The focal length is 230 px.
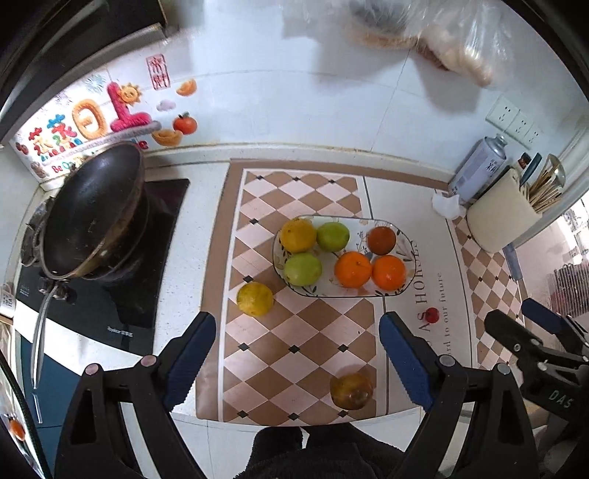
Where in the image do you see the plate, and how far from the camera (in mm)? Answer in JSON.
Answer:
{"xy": [399, 291], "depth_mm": 380}

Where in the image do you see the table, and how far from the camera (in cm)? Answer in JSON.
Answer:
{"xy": [409, 192], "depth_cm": 52.3}

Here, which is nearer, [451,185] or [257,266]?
[257,266]

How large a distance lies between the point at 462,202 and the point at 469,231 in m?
0.092

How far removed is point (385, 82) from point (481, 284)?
519mm

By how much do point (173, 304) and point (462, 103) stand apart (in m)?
0.740

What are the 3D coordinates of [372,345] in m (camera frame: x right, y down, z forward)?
(0.135, 0.168, 0.362)

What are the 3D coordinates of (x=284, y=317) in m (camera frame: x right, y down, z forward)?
(-0.021, 0.114, 0.374)

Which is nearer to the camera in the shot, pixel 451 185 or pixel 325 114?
pixel 325 114

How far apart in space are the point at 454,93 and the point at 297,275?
509 millimetres

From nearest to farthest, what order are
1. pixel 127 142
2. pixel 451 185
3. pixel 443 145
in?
pixel 127 142 < pixel 443 145 < pixel 451 185

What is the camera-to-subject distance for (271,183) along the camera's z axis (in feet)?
1.624

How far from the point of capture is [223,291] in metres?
0.385

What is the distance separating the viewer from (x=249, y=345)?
0.349 metres

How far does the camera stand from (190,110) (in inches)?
15.08

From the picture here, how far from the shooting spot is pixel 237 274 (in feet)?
1.313

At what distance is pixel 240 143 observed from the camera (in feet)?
1.601

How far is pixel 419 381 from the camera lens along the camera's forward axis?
66 millimetres

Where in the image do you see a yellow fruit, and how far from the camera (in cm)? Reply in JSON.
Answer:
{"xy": [255, 299], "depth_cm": 33.0}

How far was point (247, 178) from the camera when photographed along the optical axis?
0.497 m
